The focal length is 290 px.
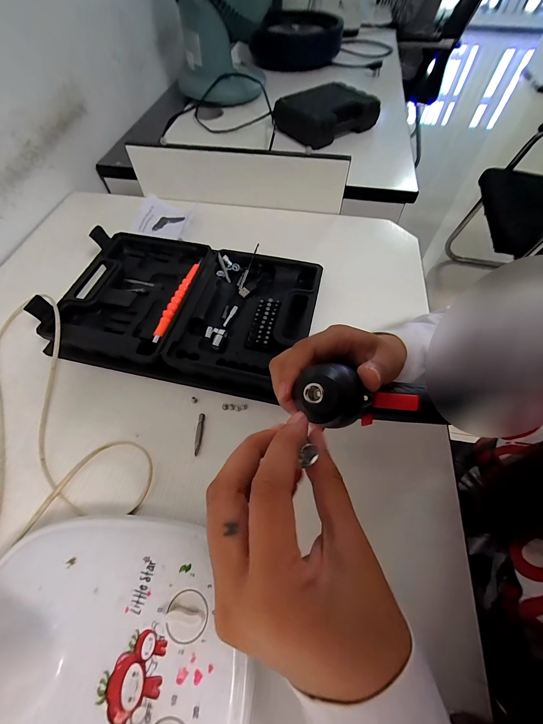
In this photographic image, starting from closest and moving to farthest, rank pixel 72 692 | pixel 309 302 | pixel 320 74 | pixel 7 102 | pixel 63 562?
pixel 72 692 < pixel 63 562 < pixel 309 302 < pixel 7 102 < pixel 320 74

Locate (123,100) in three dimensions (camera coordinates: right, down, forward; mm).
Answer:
(-398, -705, 778)

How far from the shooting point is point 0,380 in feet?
1.208

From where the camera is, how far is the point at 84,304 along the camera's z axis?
392mm

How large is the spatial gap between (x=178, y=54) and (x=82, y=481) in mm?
1016

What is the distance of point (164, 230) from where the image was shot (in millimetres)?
523

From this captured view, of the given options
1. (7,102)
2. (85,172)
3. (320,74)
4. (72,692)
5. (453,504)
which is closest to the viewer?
(72,692)

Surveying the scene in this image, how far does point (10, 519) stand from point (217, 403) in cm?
22.9

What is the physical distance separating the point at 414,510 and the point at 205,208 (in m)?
0.615

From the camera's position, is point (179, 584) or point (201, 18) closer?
point (179, 584)

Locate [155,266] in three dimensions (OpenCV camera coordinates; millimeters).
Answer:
(-181, -150, 452)

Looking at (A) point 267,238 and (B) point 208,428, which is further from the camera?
(A) point 267,238

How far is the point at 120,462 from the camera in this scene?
0.310 meters

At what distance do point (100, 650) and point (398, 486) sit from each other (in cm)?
28.8

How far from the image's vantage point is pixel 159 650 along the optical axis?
0.674 feet

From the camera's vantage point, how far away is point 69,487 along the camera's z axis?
300 millimetres

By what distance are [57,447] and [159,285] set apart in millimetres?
245

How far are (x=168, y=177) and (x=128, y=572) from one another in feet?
1.994

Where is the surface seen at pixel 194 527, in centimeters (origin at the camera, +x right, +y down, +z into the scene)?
(-6.8, 14.6, 25.5)

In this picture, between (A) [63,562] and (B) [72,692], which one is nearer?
(B) [72,692]

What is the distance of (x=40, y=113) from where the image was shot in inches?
20.23

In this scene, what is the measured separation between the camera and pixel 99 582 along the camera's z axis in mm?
227

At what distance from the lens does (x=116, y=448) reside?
315 millimetres
